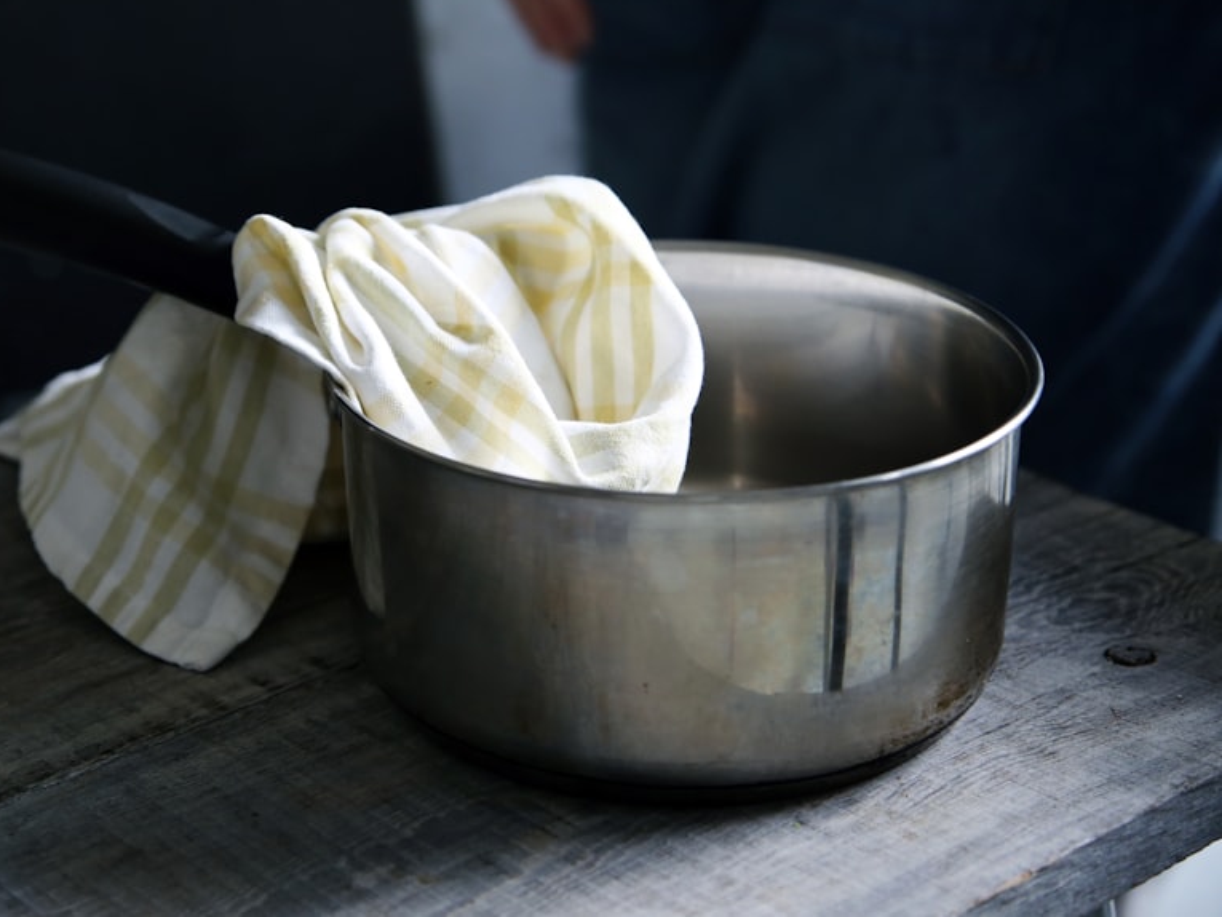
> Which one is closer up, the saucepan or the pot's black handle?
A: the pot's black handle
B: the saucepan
B
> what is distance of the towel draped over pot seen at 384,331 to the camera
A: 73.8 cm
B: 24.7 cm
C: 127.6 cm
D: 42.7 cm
A
